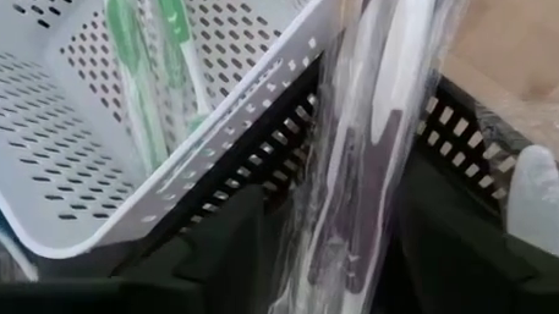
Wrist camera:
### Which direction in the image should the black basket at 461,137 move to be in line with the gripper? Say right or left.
Left

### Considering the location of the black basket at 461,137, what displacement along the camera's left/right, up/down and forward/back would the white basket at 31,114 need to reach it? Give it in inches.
Right by 7.8 inches, then down by 0.4 inches, then back by 1.7 inches

